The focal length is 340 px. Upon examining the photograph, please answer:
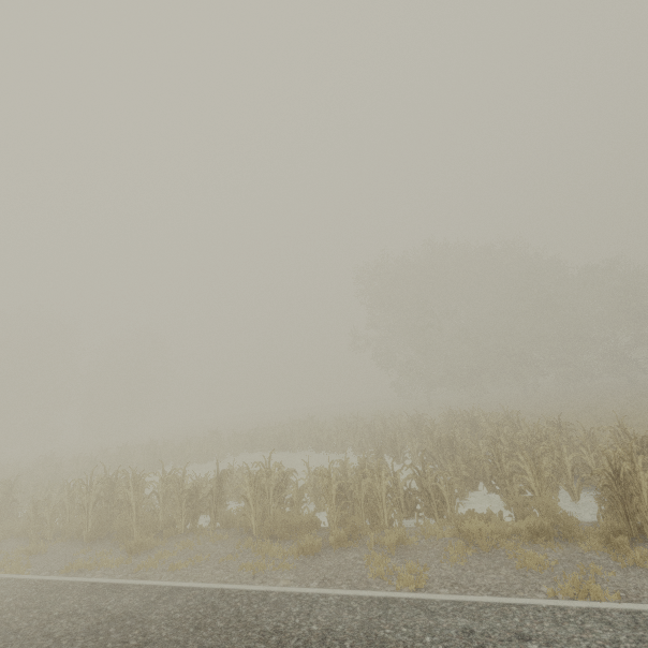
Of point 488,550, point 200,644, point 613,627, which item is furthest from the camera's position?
point 488,550

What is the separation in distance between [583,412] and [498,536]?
18.7 metres

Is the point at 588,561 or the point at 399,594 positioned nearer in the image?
the point at 399,594

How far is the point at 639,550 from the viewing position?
6147 millimetres

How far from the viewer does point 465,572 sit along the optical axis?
635 centimetres

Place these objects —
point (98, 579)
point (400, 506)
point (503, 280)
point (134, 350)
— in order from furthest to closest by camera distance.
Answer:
point (134, 350), point (503, 280), point (400, 506), point (98, 579)

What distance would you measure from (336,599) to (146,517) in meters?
6.88

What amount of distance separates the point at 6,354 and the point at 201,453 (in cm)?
3352

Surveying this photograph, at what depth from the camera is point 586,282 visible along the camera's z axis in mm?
32976

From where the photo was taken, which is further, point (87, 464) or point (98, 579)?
point (87, 464)

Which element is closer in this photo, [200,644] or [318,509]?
[200,644]

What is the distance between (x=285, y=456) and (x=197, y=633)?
1918 cm

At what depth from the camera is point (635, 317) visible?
94.0 feet

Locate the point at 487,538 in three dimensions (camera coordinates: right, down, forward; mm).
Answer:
(3527, 4614, 7523)

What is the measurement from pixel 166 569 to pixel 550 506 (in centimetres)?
872

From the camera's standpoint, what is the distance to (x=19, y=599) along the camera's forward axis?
6.91 meters

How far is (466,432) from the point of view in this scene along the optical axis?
14.4m
